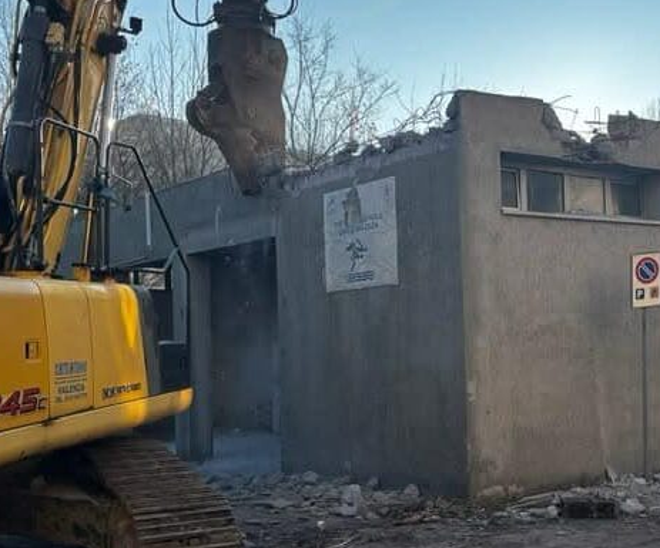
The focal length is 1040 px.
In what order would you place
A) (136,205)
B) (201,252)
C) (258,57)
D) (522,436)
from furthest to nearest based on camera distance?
(136,205) > (201,252) > (258,57) > (522,436)

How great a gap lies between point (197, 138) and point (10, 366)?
21.1 m

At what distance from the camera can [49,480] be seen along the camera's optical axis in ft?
22.7

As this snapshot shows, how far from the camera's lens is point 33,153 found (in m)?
6.69

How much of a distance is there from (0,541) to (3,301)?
4.63 metres

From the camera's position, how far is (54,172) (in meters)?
7.05

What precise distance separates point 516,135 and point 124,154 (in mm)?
15990

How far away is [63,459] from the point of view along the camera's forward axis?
7.26m

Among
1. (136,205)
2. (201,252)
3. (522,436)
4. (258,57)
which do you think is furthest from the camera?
(136,205)

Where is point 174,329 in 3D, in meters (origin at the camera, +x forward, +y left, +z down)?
(9.86, 1.45, 0.52)

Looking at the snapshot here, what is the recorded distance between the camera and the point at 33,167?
663cm

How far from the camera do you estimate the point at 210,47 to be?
12.6 m

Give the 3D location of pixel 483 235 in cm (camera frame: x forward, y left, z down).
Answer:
(1038, -155, -39)

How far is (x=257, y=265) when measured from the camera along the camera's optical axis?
1640 centimetres

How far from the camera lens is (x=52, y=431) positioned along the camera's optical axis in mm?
5730

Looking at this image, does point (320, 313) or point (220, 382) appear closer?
point (320, 313)

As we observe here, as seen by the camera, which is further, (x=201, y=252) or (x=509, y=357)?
(x=201, y=252)

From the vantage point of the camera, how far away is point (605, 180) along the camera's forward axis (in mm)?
12029

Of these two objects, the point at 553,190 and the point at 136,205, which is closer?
the point at 553,190

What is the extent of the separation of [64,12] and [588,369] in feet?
21.9

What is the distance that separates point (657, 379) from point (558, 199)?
7.87ft

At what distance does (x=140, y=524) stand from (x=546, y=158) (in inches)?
262

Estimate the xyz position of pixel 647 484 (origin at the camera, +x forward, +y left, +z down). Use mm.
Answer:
(10933, -3377, 2243)
